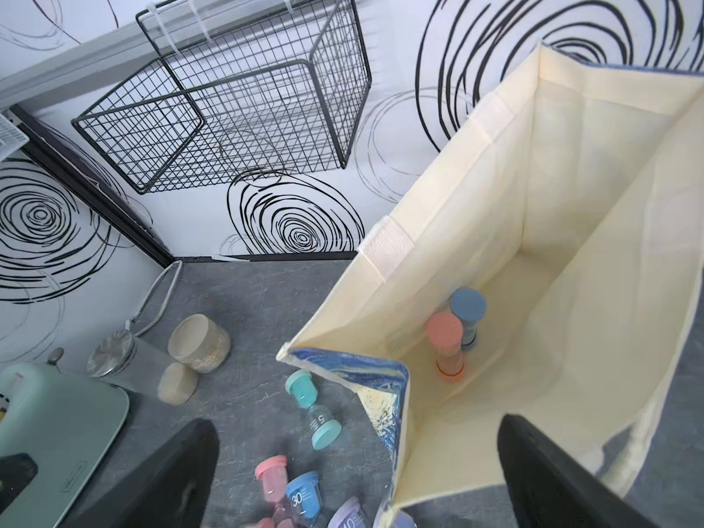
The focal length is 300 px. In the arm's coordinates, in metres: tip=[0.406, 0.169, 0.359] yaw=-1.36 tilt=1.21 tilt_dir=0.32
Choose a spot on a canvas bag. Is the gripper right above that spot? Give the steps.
Canvas bag: pixel (560, 210)
Going straight down, the gripper lands at: (445, 513)
Gap right in the image ≈ 0.205 m
Gap up in the image ≈ 0.269 m
Image right, in the arm's axes = (cos(yaw), sin(yaw)) = (cos(-1.36), sin(-1.36)) = (0.209, -0.978)
Image up, in the arm's axes = (-sin(yaw), cos(yaw)) = (0.978, 0.209)
Move = gap right × image right + gap up × image up = 0.205 × (0.209, -0.978) + 0.269 × (0.978, 0.209) = (0.306, -0.144) m
Target = tip + move = (0.406, 0.169) + (0.306, -0.144) = (0.712, 0.025) m
Length of the move = √(0.306² + (-0.144)²) = 0.338 m
Lined up (within 0.02 m)? 0.338 ≥ 0.02, so no
